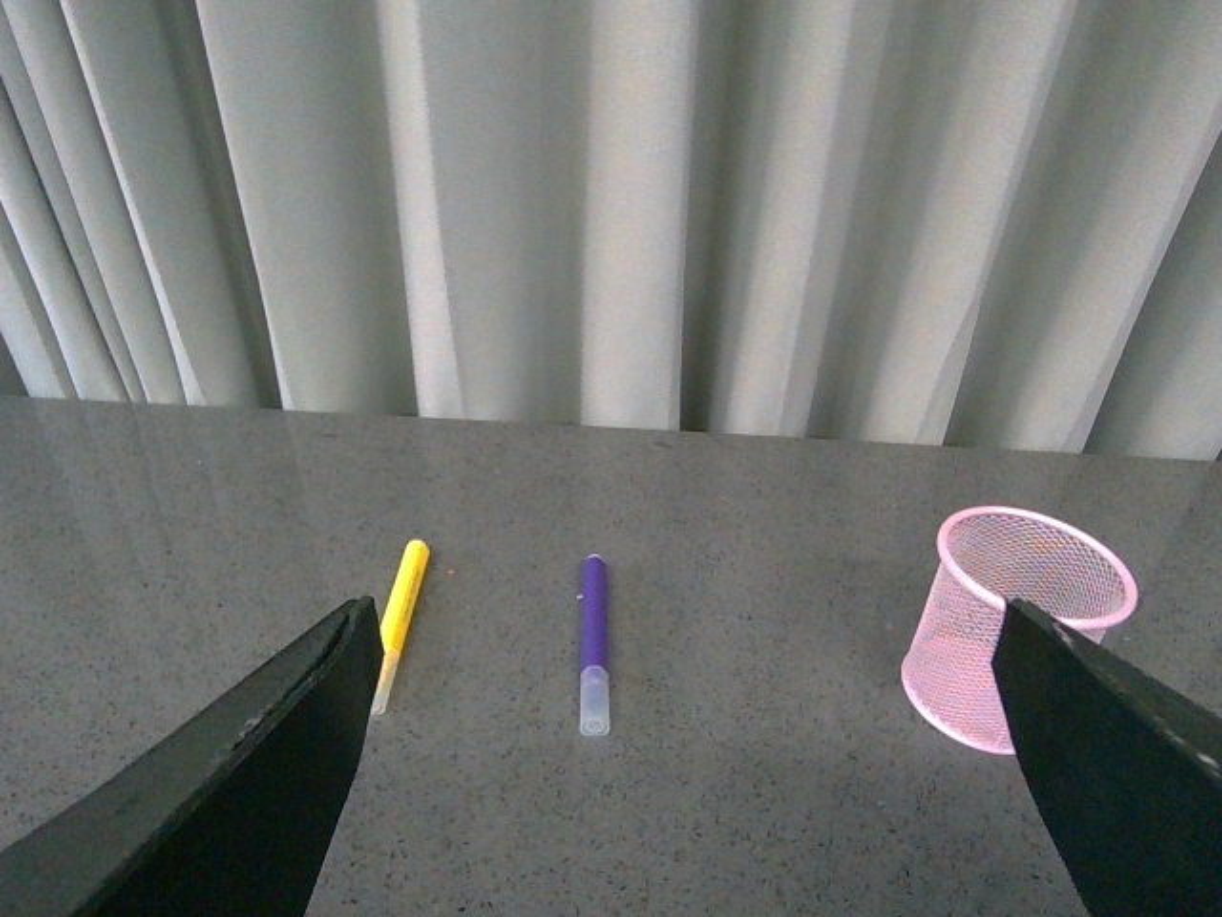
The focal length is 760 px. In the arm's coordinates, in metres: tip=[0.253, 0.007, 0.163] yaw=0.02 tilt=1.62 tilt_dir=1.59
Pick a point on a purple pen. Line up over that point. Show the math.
Purple pen: pixel (592, 640)
Where the gripper would land: below the picture
Offset right in the picture ~ -0.012 m
Offset up in the picture ~ 0.262 m
Picture right, in the arm's axes = (cos(yaw), sin(yaw)) = (cos(0.02), sin(0.02)) = (1.000, 0.020)
Picture up, in the arm's axes = (-sin(yaw), cos(yaw)) = (-0.020, 1.000)
Move = offset right * picture right + offset up * picture up = -0.012 * (1.000, 0.020) + 0.262 * (-0.020, 1.000) = (-0.017, 0.262) m
New position = tip + move = (0.253, 0.007) + (-0.017, 0.262) = (0.236, 0.269) m
Length of the move = sqrt((-0.017)**2 + 0.262**2) = 0.263 m
Lined up before the move (within 0.02 m)? 0.263 >= 0.02, so no
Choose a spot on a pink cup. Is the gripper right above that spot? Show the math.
Pink cup: pixel (959, 654)
Where the gripper would land: below the picture
Offset right in the picture ~ 0.171 m
Offset up in the picture ~ 0.212 m
Picture right, in the arm's axes = (cos(yaw), sin(yaw)) = (cos(0.02), sin(0.02)) = (1.000, 0.020)
Picture up, in the arm's axes = (-sin(yaw), cos(yaw)) = (-0.020, 1.000)
Move = offset right * picture right + offset up * picture up = 0.171 * (1.000, 0.020) + 0.212 * (-0.020, 1.000) = (0.167, 0.215) m
New position = tip + move = (0.253, 0.007) + (0.167, 0.215) = (0.420, 0.222) m
Length of the move = sqrt(0.167**2 + 0.215**2) = 0.272 m
Lined up (within 0.02 m)? 0.272 >= 0.02, so no
